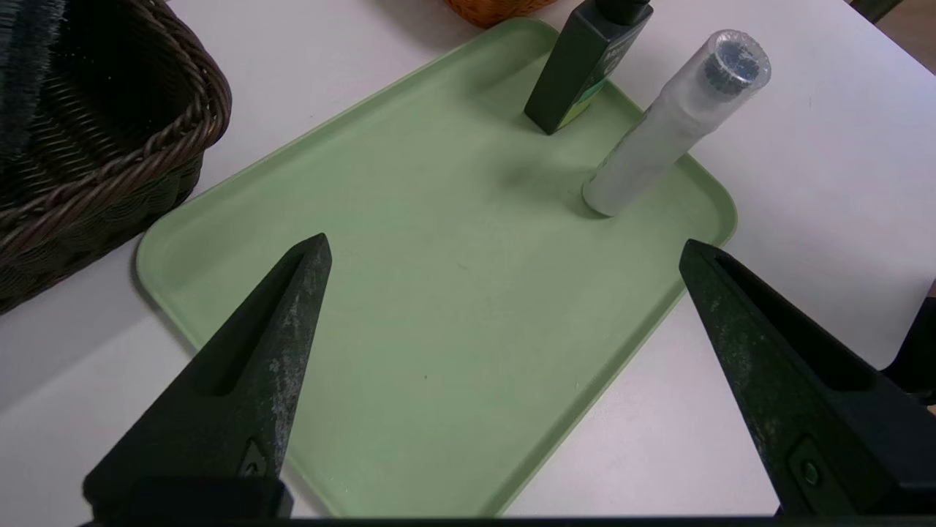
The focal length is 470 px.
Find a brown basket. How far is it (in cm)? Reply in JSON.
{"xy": [134, 101], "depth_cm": 30.5}
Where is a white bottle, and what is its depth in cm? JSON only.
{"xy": [722, 75], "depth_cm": 23.9}
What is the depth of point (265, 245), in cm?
30.6
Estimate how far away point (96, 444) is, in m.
0.249
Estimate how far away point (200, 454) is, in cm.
6.4
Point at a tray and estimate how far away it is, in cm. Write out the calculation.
Location: (502, 293)
Endpoints: (334, 117), (581, 415)
Size in the image = √((581 − 334)² + (415 − 117)²) = 387 px
Physical size ≈ 27.1 cm
Distance = focal length × physical size ÷ size in the image = 470 × 27.1 ÷ 387 = 32.9 cm
